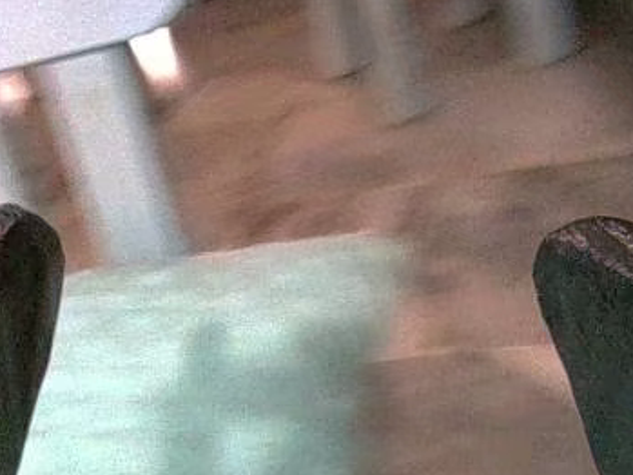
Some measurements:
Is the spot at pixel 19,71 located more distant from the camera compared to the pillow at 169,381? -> Yes.
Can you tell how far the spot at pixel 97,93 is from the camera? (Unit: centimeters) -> 37.2
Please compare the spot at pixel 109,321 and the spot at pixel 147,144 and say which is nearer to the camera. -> spot at pixel 109,321
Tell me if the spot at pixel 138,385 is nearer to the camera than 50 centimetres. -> Yes.
